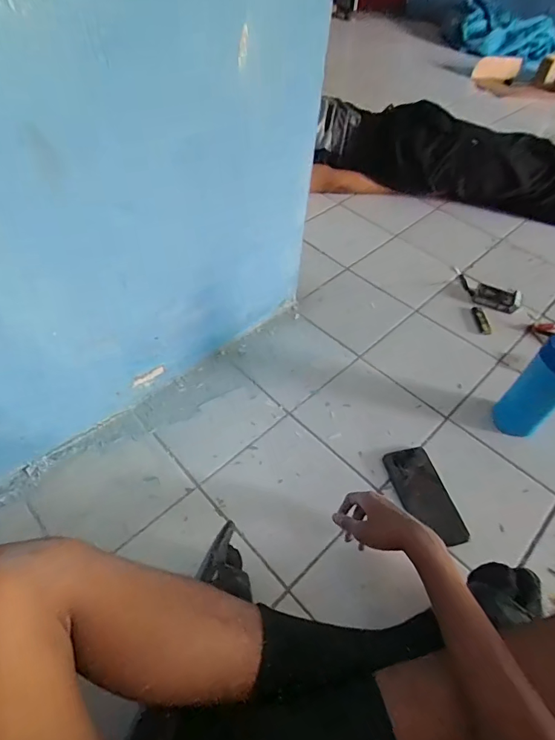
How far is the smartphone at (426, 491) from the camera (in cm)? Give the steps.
Edge pixels: (399, 450), (452, 547)
True size across the view: about 16.9 cm
Size in the image = sqrt((452 - 399)^2 + (547 - 450)^2) = 111 px
Focal length: about 410 px
Distance = focal length * true size / size in the image = 410 * 16.9 / 111 = 62.4 cm
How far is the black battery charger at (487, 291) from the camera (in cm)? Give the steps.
Edge pixels: (457, 278), (521, 301)
True size across the view: about 15.8 cm
Size in the image = sqrt((521 - 457)^2 + (301 - 278)^2) = 68 px
Distance = focal length * true size / size in the image = 410 * 15.8 / 68 = 95.3 cm
